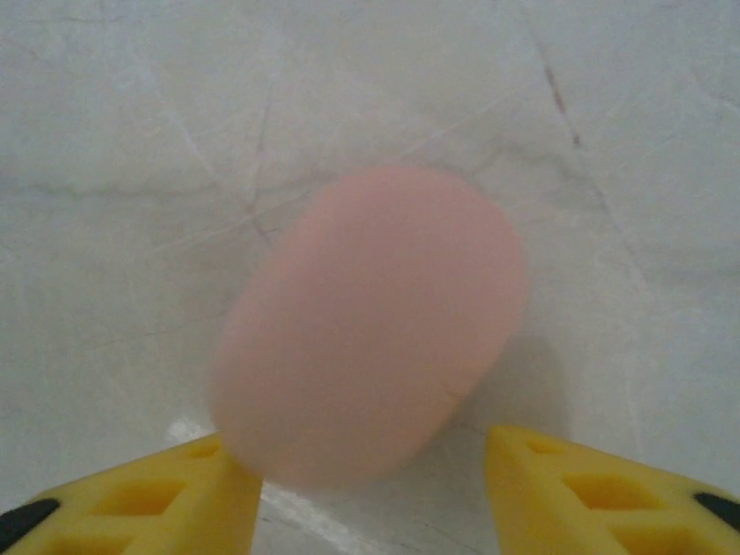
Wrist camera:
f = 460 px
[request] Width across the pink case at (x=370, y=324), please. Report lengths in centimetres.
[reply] 7.2 centimetres
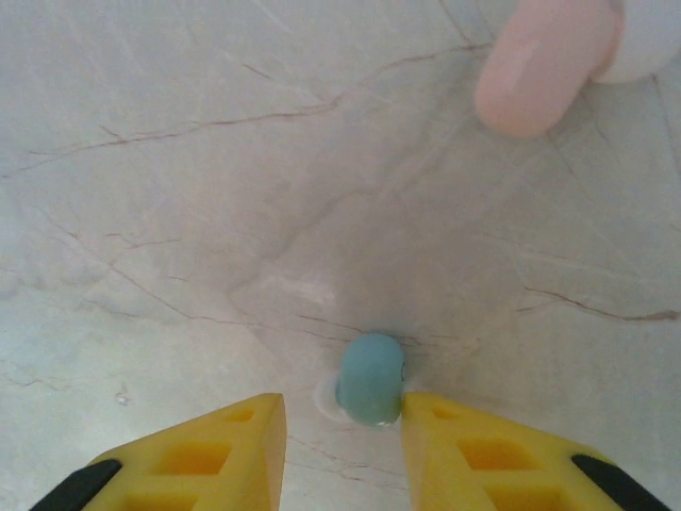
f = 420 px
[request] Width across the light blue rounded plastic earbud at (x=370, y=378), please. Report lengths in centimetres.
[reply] 1.5 centimetres
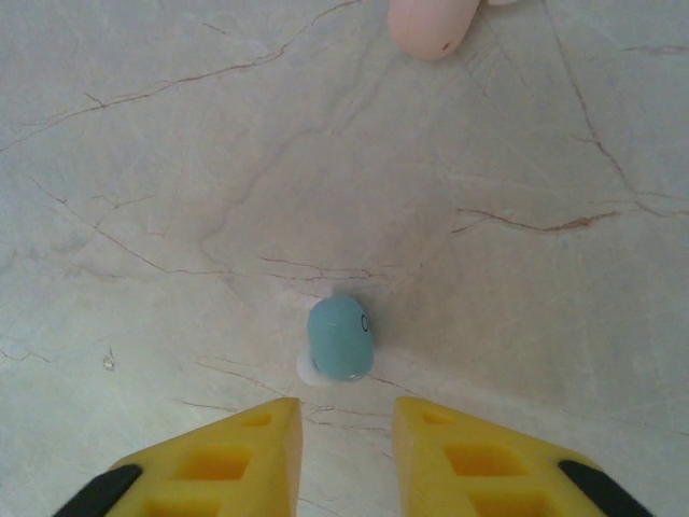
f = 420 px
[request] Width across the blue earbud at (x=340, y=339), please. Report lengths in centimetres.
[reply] 1.5 centimetres
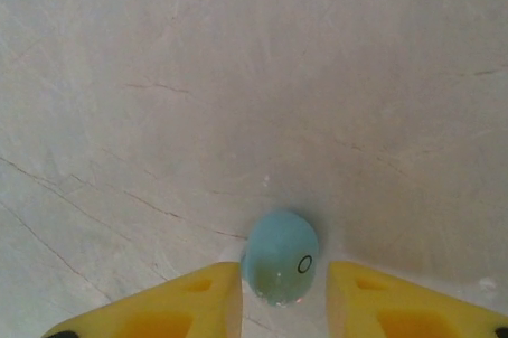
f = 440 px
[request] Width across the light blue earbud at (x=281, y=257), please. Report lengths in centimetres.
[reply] 1.7 centimetres
